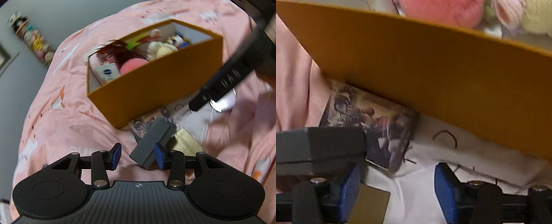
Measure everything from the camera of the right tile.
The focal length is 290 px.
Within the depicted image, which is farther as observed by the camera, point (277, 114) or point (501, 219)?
point (277, 114)

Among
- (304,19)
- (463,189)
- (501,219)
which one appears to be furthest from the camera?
(304,19)

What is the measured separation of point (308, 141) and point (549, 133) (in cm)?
16.1

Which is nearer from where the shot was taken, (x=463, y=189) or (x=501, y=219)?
(x=501, y=219)

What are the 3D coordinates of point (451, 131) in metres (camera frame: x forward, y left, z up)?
(0.254, -0.033, -0.017)

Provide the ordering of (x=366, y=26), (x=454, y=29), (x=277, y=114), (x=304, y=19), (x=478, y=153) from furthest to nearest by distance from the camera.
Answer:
(x=277, y=114), (x=478, y=153), (x=304, y=19), (x=366, y=26), (x=454, y=29)

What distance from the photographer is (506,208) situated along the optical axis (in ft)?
0.289

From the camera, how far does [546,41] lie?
236mm

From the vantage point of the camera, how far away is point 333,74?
28.8 centimetres

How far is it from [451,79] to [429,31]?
4.0cm

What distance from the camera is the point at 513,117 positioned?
6.93 inches

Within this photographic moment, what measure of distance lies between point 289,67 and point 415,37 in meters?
0.194

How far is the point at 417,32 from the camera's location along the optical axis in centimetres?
15.1

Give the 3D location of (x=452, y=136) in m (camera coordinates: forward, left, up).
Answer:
(0.253, -0.034, -0.022)

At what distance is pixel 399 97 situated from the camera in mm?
250

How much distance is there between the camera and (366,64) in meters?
0.223

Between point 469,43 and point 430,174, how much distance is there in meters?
0.147

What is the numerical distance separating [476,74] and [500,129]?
0.062m

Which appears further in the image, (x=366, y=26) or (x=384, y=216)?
(x=384, y=216)

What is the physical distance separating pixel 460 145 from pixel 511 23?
112 mm

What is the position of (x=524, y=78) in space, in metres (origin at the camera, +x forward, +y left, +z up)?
(0.136, -0.055, 0.016)

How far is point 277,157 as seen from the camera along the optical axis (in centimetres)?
19.9

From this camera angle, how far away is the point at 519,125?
0.599ft
